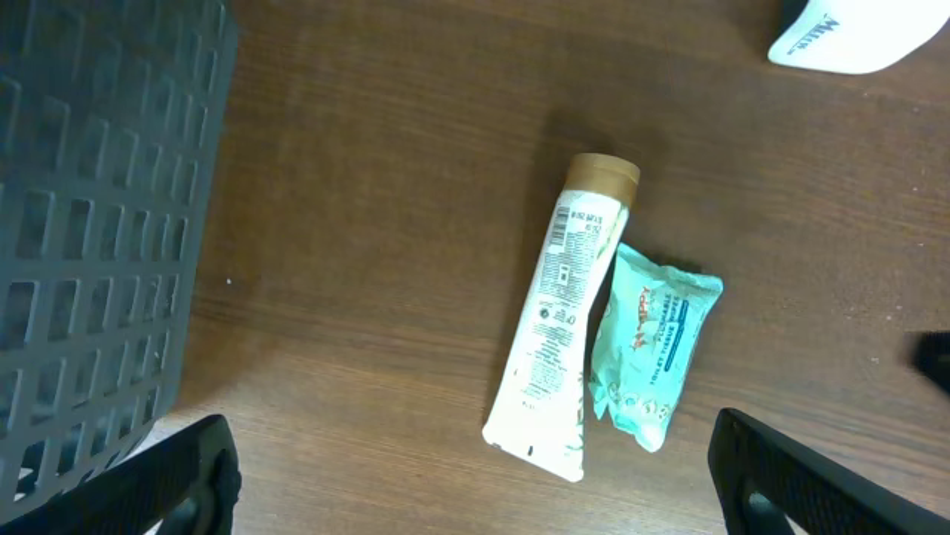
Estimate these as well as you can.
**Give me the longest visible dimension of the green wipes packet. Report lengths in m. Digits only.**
0.117

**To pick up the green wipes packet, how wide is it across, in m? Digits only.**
0.063

